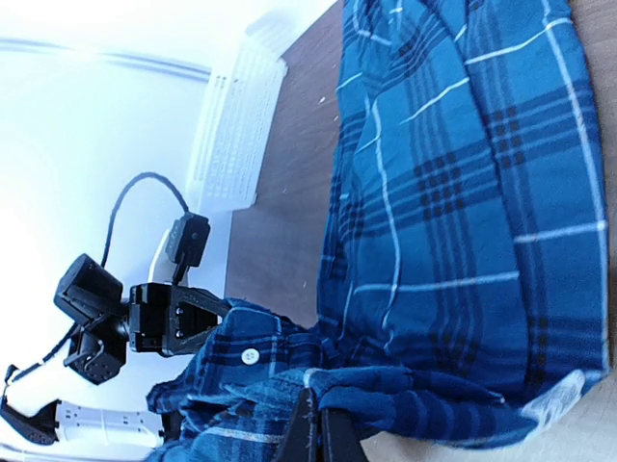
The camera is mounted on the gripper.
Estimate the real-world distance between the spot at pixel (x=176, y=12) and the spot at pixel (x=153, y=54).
188 millimeters

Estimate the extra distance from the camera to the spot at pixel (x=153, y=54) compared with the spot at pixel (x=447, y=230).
440 millimeters

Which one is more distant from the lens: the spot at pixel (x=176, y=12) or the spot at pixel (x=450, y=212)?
the spot at pixel (x=176, y=12)

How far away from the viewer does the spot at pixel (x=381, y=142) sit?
254 millimeters

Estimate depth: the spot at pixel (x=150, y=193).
680 millimeters

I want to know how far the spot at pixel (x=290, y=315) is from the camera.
403 millimeters

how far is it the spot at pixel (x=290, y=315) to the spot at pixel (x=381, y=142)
247 millimeters

